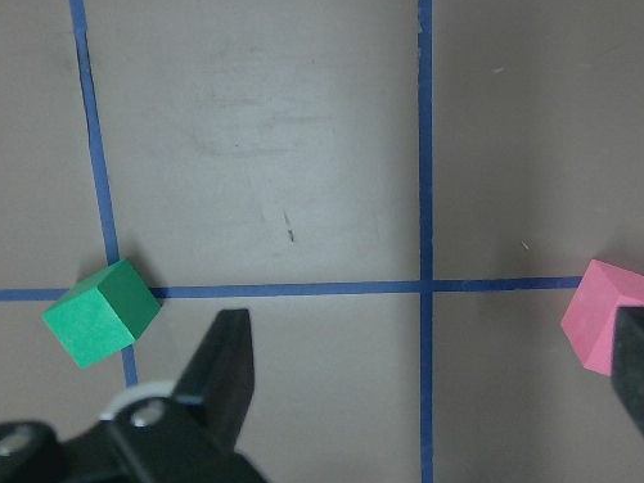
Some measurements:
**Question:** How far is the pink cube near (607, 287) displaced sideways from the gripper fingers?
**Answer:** Just about 136 mm to the right.

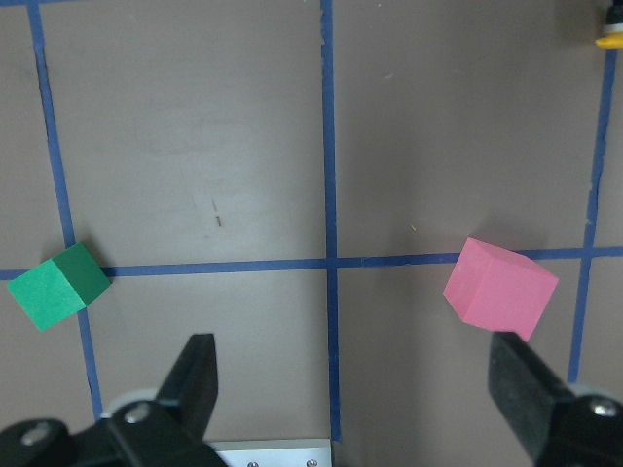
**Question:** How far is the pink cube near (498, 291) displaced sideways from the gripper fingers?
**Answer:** Just about 128 mm to the right.

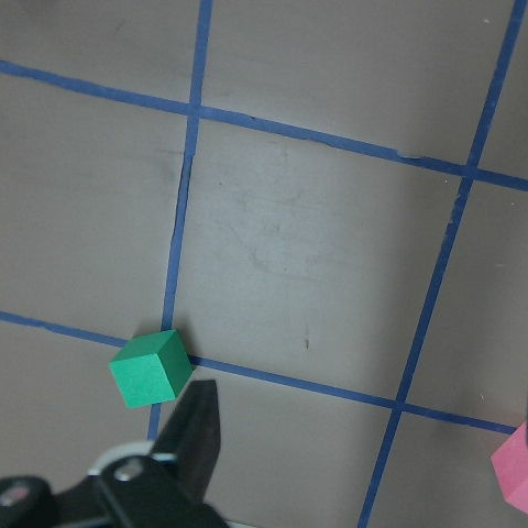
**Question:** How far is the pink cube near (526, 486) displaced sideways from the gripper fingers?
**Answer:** Just about 151 mm to the right.

